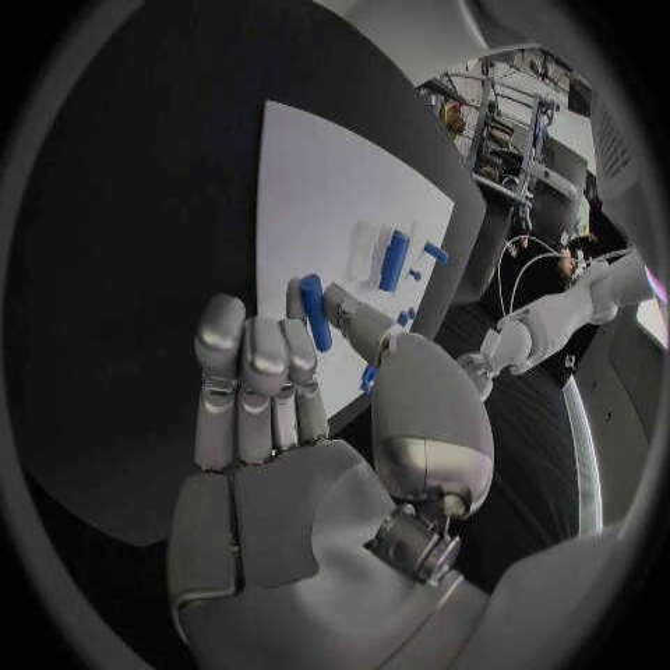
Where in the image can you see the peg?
[316,311]

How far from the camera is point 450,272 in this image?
50.3cm

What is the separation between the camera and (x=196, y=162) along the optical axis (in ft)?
0.270

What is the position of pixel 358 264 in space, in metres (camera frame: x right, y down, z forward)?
(0.033, -0.066, 0.216)

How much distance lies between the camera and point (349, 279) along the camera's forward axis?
0.226 meters

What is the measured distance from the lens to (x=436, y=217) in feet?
0.949

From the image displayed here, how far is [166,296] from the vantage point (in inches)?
4.31

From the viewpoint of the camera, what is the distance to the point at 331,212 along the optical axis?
0.166 meters

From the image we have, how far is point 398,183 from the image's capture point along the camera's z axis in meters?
0.196

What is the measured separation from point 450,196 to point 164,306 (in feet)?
1.505

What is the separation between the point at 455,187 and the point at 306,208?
0.350 metres

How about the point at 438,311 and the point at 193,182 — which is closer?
the point at 193,182

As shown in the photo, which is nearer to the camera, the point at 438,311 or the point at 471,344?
the point at 438,311

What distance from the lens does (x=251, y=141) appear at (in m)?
0.097

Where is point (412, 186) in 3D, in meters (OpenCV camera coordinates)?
(0.114, -0.163, 0.213)

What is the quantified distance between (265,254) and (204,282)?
5.4cm

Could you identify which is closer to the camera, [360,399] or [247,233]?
[247,233]

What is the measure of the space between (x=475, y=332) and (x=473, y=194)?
6.420 ft
